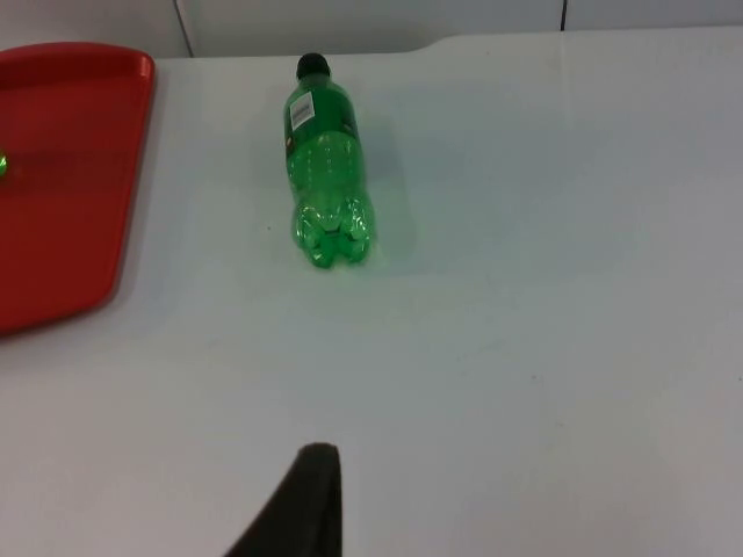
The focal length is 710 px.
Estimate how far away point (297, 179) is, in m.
0.55
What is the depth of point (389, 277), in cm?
52.6
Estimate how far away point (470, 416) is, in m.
0.44
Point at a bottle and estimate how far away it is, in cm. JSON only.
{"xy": [333, 214], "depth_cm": 50.9}
